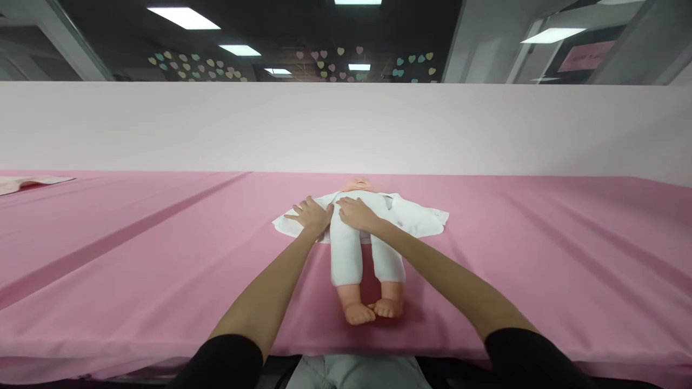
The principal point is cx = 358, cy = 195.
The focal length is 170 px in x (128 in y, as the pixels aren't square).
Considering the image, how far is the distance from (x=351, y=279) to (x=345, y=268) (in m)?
0.025

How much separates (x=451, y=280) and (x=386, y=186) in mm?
525

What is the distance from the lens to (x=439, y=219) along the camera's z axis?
1.575 ft

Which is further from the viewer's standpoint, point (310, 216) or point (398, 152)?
point (398, 152)

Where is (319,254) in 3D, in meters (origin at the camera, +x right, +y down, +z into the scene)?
(-0.087, 0.172, 0.372)

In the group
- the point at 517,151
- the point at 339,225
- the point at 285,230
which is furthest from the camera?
the point at 517,151

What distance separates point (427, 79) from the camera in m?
1.762

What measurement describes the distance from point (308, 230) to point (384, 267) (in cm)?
17.9

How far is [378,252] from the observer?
32.1 centimetres

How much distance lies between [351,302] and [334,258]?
9.0cm

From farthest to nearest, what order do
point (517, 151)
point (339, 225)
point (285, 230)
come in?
point (517, 151) → point (285, 230) → point (339, 225)

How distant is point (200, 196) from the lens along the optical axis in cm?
64.0

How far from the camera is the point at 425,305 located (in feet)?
0.905

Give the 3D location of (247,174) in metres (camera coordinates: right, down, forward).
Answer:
(-0.551, -0.138, 0.828)

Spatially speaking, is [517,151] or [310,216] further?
[517,151]

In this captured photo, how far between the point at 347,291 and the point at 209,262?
316mm

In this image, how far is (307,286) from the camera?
30.6 centimetres

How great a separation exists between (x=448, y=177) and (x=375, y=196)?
382 millimetres

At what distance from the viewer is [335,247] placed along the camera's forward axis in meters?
0.336

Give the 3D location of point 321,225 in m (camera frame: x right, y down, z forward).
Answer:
(-0.085, 0.091, 0.380)

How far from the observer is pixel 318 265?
1.144 feet

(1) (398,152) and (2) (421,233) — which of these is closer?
(2) (421,233)

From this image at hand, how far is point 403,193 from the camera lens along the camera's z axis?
0.667 m
